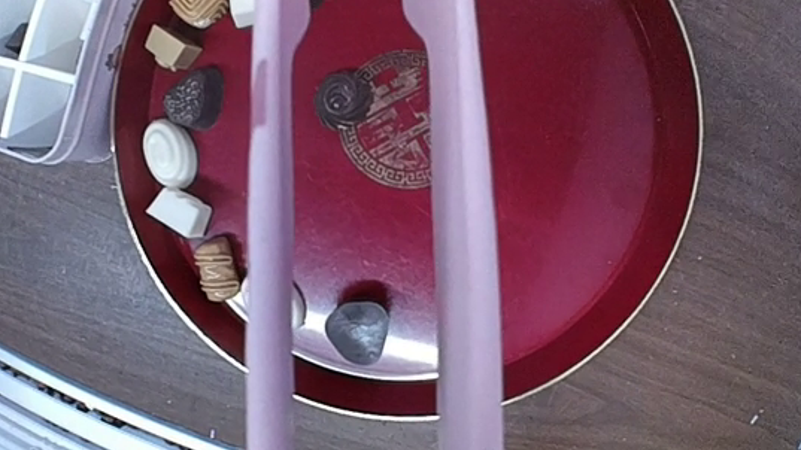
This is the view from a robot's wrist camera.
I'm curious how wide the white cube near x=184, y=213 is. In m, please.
0.019
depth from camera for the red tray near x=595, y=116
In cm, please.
24.0
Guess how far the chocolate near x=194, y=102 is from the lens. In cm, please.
23.7
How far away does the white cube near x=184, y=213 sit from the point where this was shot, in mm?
238
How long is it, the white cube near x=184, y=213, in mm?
30
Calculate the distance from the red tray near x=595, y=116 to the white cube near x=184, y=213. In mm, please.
215
